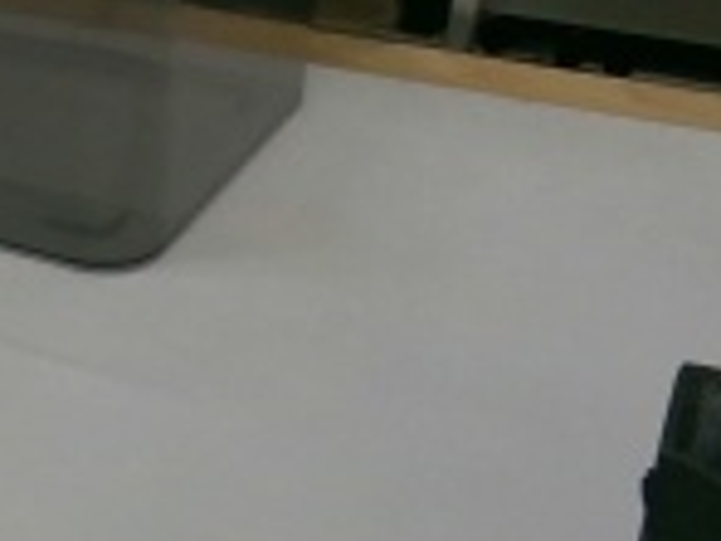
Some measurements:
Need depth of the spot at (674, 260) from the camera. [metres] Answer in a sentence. The distance between the lens and the spot at (674, 260) is 0.347 metres.
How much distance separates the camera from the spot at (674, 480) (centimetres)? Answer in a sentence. Seen from the camera, the spot at (674, 480) lies at a depth of 9.7 centimetres.
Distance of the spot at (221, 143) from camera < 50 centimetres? Yes.
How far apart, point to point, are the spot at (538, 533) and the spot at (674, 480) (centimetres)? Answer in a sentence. The real-world distance between the spot at (538, 533) and the spot at (674, 480) is approximately 14.5 centimetres.
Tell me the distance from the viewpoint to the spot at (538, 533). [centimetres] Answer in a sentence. Along the camera's viewing axis, the spot at (538, 533) is 23.7 centimetres out.
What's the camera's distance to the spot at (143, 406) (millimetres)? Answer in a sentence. The camera sees the spot at (143, 406) at a depth of 255 millimetres.
